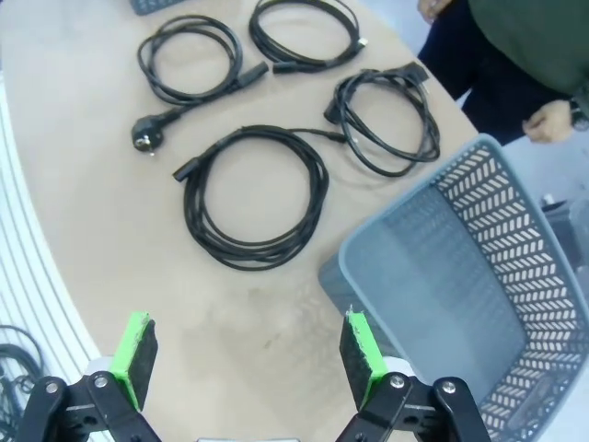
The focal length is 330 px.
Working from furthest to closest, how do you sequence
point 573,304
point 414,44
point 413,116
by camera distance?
point 414,44
point 413,116
point 573,304

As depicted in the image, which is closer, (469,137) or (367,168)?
(367,168)

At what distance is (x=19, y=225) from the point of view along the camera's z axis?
0.448 m

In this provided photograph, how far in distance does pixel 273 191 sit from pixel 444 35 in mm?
631

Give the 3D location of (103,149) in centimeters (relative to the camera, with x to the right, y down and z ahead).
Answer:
(-23.8, -10.0, 36.4)

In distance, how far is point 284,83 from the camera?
418mm

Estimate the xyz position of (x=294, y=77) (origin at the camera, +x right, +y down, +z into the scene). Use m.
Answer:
(-0.001, -0.205, 0.423)

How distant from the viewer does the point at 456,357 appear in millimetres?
368

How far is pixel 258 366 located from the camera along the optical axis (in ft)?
1.109

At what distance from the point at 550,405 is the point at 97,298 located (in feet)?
1.731

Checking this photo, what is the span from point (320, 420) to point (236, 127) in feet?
1.174

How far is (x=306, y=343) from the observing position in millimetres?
351

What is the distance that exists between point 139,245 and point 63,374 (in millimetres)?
307

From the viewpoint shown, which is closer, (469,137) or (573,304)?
(573,304)

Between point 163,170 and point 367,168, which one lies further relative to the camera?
point 367,168

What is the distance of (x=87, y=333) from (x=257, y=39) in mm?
438

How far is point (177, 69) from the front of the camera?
401mm

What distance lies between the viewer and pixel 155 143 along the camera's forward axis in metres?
0.358

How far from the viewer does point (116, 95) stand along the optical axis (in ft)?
1.252

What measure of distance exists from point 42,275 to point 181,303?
0.322 metres

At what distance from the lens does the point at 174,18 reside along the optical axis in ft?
1.315

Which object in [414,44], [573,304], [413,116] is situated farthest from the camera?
[414,44]

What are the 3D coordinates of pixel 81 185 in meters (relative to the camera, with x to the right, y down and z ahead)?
(-0.261, -0.054, 0.351)
